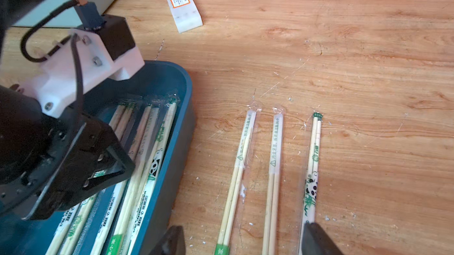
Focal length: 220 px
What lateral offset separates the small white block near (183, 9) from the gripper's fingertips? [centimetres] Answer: 12 cm to the left
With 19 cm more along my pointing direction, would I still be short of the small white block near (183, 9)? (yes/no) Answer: yes
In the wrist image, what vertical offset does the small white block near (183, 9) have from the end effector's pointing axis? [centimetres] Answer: 6 cm up
